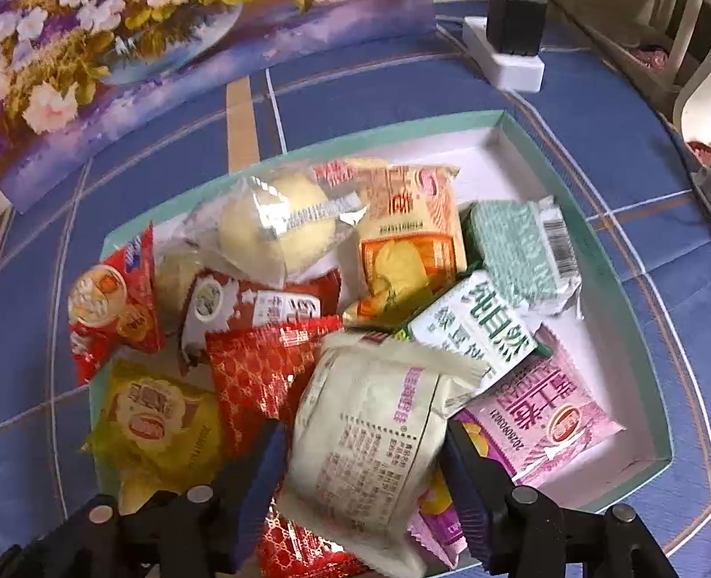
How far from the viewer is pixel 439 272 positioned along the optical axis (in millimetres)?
158

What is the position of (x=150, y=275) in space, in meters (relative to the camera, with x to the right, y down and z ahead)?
(-0.110, -0.010, 0.168)

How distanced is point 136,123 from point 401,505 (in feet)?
1.443

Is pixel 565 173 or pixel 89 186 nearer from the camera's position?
pixel 565 173

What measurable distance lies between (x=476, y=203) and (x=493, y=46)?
0.664 ft

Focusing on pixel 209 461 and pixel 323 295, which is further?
pixel 323 295

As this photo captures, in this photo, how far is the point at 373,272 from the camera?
0.165 meters

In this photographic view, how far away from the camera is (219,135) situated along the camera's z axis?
0.921 feet

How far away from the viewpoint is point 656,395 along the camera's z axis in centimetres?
11.9

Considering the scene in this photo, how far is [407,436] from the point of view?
0.324 feet

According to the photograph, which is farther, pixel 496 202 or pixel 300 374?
pixel 496 202

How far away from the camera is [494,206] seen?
0.173 meters

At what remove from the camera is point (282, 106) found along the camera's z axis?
0.284 metres

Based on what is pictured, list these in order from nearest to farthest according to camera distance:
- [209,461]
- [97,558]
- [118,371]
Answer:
[97,558] → [209,461] → [118,371]

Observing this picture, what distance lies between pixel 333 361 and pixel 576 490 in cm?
14.1

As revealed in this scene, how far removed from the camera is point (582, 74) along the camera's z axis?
0.272 meters

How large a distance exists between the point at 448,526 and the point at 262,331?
0.109m

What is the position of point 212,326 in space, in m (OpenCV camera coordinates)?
(-0.065, 0.016, 0.150)

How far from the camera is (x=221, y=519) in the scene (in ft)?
0.212

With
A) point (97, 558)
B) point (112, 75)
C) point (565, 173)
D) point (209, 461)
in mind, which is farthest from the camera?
point (112, 75)

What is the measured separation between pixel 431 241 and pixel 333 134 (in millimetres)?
145

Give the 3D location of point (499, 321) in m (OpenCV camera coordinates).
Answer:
(0.056, 0.012, 0.129)
